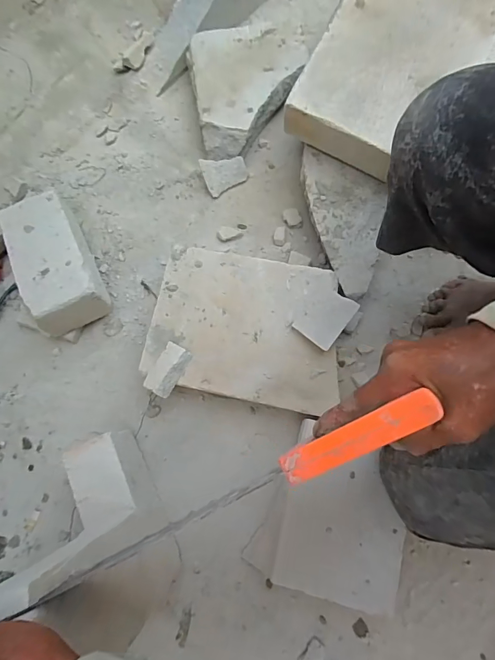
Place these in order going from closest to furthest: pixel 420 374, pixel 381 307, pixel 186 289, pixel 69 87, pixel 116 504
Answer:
pixel 420 374 → pixel 116 504 → pixel 186 289 → pixel 381 307 → pixel 69 87

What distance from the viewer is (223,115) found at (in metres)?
0.65

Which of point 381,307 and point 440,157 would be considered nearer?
point 440,157

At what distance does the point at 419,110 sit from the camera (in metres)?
0.33

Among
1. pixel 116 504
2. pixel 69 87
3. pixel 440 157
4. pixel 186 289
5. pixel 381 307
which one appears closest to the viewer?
pixel 440 157

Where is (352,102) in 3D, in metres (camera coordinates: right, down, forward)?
(0.134, -0.289, 0.512)

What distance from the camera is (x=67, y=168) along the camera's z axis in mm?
726

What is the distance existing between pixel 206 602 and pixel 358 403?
16.98 inches

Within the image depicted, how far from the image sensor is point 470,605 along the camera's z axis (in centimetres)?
53.0

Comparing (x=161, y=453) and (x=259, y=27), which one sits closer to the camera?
(x=161, y=453)

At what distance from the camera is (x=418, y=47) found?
511mm

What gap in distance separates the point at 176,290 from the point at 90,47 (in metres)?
0.58

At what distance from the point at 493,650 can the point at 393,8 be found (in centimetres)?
83.5

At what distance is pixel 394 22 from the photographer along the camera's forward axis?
51.5 cm

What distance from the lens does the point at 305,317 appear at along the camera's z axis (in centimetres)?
53.8

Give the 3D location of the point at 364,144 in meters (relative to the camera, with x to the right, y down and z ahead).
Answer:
(0.150, -0.239, 0.517)

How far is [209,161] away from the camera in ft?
2.22

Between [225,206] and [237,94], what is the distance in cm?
17.9

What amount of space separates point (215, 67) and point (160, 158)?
0.18 meters

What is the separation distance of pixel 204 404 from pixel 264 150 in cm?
46.1

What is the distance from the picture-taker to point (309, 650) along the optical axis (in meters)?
0.52

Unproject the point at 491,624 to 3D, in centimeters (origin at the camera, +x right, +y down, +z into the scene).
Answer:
(31.8, 38.4, 52.6)
